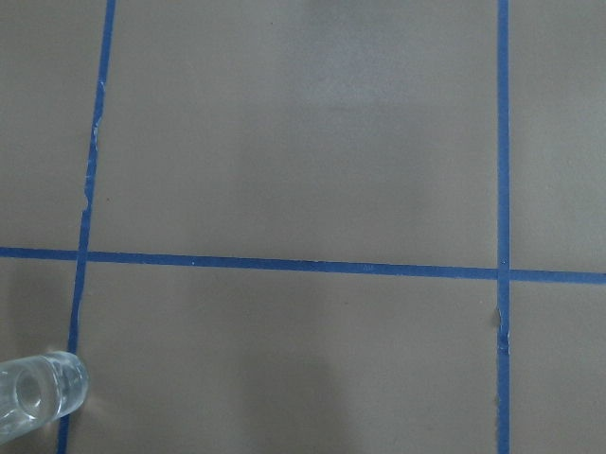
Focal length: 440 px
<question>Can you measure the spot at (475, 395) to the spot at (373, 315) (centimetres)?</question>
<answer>About 11.3 cm.</answer>
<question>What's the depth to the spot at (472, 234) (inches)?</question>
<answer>About 15.9 in.</answer>
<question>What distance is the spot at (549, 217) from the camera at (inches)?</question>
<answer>About 15.8 in.</answer>
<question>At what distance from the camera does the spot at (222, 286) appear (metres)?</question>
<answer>About 0.419 m.</answer>
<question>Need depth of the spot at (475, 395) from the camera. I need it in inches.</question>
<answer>About 15.3 in.</answer>
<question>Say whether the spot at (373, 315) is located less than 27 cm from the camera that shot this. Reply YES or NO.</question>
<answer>NO.</answer>
